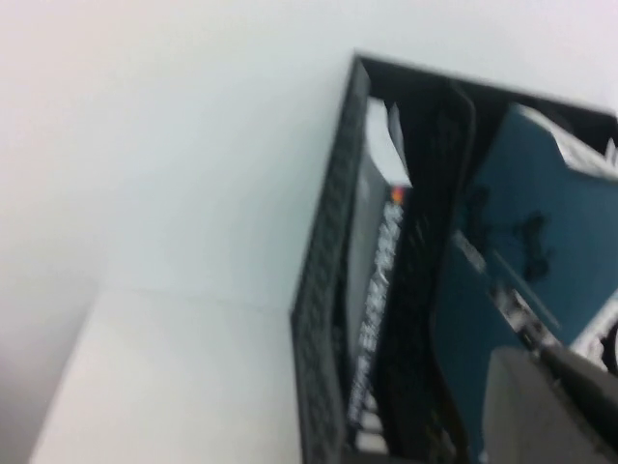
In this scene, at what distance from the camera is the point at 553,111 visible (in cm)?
51.3

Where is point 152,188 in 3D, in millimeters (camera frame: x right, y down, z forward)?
(-144, -48, 550)

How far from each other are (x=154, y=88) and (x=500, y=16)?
0.977 ft

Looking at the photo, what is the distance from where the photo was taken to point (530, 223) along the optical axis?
44.4 cm

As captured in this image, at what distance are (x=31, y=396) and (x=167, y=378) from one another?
236 mm

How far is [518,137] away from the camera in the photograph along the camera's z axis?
0.485 meters

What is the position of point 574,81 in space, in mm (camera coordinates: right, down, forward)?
(240, -141, 524)

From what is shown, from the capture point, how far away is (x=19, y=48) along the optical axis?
1.562ft

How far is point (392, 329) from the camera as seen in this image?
1.777ft

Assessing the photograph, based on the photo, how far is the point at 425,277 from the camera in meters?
0.521

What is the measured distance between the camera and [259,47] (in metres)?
0.492

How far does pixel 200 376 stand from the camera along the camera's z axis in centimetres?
54.8

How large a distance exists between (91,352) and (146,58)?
267 millimetres

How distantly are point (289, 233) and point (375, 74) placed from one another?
0.591 ft
